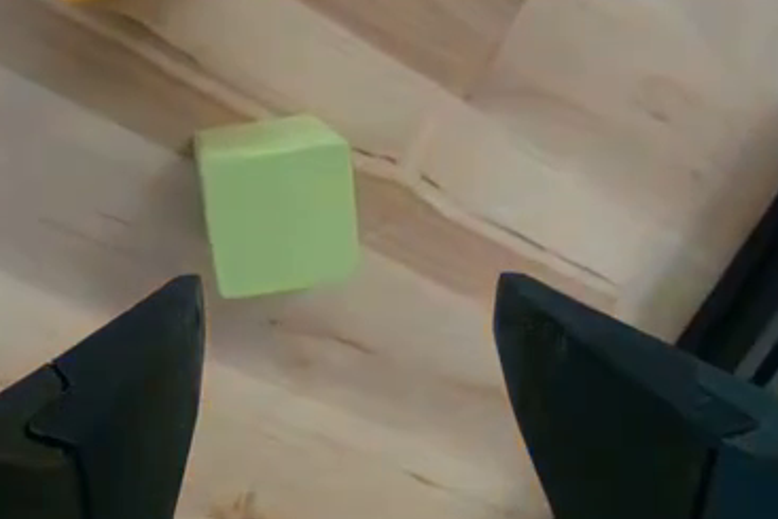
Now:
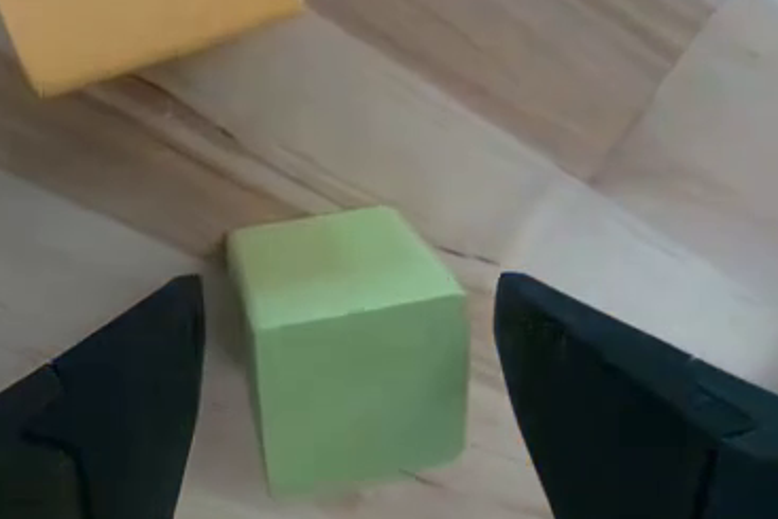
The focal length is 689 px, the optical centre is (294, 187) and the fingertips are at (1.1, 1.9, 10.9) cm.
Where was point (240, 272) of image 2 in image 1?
[200, 151]
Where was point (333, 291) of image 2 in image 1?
[261, 146]
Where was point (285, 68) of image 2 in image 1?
[227, 11]
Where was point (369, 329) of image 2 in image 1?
[282, 166]
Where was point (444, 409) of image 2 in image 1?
[339, 228]
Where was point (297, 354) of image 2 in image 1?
[234, 183]
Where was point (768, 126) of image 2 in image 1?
[603, 58]
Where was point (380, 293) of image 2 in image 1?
[290, 145]
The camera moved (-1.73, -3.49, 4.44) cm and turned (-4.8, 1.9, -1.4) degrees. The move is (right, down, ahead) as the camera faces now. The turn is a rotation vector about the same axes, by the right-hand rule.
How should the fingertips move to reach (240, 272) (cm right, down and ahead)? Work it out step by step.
Match in image 1: (200, 151)
Lens distortion: small
With the camera's turn undone = (200, 151) rotated by (4.8, -1.9, 1.4) degrees = (177, 90)
Disparity in y = 90 - 272 = -182 px
Pixels from centre = 90 - 187 = -97 px
Depth = (focal length · move down - pixels from centre · move ahead) / disparity = (689 · (-3.49) - (-97) · 4.44) / (-182) = (-2404.61 - (-430.68)) / (-182) = -1973.93 / (-182) = 10.8 cm
Right of the camera = (x - centre x) · depth / focal length = (240 - 294) · 10.8 / 689 = -0.8 cm
Down from the camera = (y - centre y) · depth / focal length = (272 - 187) · 10.8 / 689 = 1.3 cm
From the fingertips = (right, down, depth) - fingertips = (-0.8, 1.3, 10.8) - (1.1, 1.9, 10.9) = (-1.9, -0.6, -0.1) cm
Is that point where the fingertips would close? yes
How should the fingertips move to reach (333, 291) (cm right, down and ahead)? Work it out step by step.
Match in image 1: (261, 146)
Lens distortion: small
With the camera's turn undone = (261, 146) rotated by (4.8, -1.9, 1.4) degrees = (239, 86)
Disparity in y = 86 - 291 = -205 px
Pixels from centre = 86 - 187 = -101 px
Depth = (focal length · move down - pixels from centre · move ahead) / disparity = (689 · (-3.49) - (-101) · 4.44) / (-205) = (-2404.61 - (-448.44)) / (-205) = -1956.17 / (-205) = 9.5 cm
Right of the camera = (x - centre x) · depth / focal length = (333 - 294) · 9.5 / 689 = 0.5 cm
Down from the camera = (y - centre y) · depth / focal length = (291 - 187) · 9.5 / 689 = 1.4 cm
From the fingertips = (right, down, depth) - fingertips = (0.5, 1.4, 9.5) - (1.1, 1.9, 10.9) = (-0.6, -0.5, -1.4) cm
Is that point where the fingertips would close? yes
